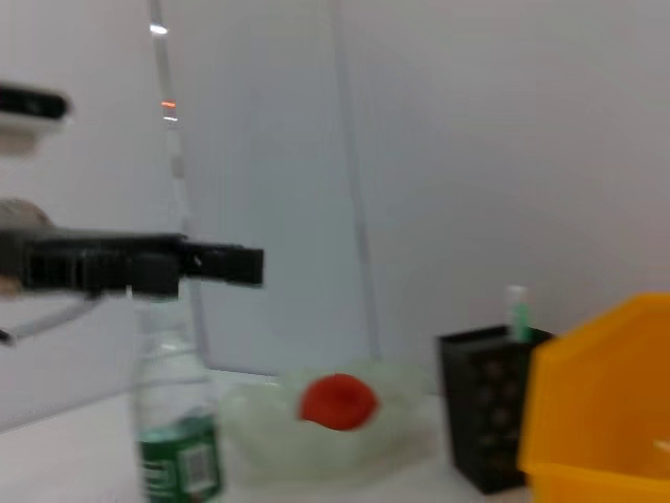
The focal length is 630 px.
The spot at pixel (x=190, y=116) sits 1005 mm from the camera.
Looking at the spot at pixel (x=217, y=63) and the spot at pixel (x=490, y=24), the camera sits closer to the spot at pixel (x=490, y=24).
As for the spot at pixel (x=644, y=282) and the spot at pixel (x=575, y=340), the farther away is the spot at pixel (x=644, y=282).
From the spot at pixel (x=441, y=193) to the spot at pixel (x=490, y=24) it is 174 mm.
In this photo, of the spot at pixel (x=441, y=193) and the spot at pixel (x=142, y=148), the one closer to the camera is the spot at pixel (x=441, y=193).
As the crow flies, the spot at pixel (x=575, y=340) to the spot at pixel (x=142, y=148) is 781 mm.
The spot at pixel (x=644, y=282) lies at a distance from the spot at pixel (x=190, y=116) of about 716 mm.
